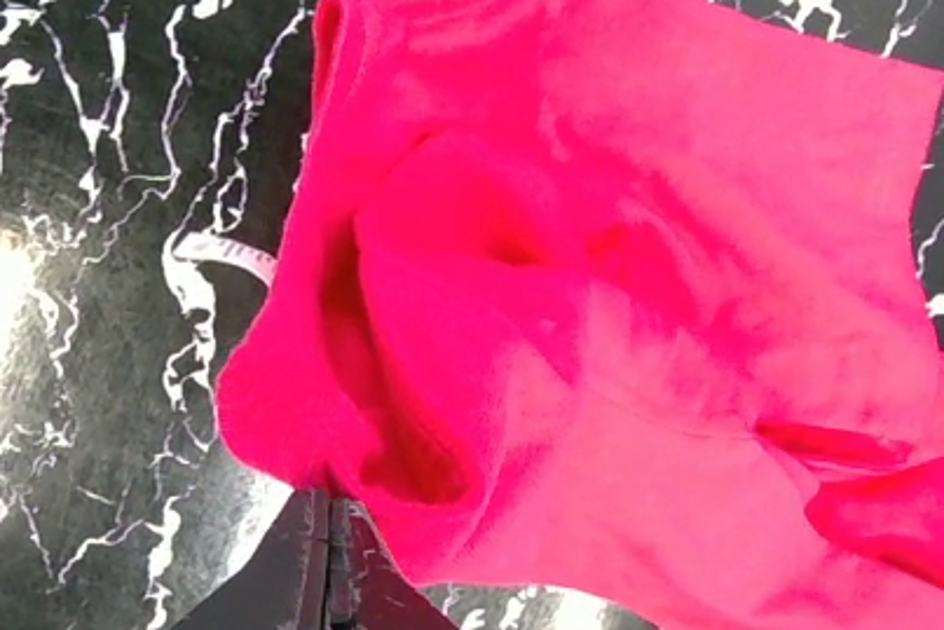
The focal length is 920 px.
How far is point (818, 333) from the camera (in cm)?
37.6
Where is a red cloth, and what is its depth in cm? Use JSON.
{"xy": [591, 324], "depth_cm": 33.6}
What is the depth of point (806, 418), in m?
0.379
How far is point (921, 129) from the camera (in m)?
0.381
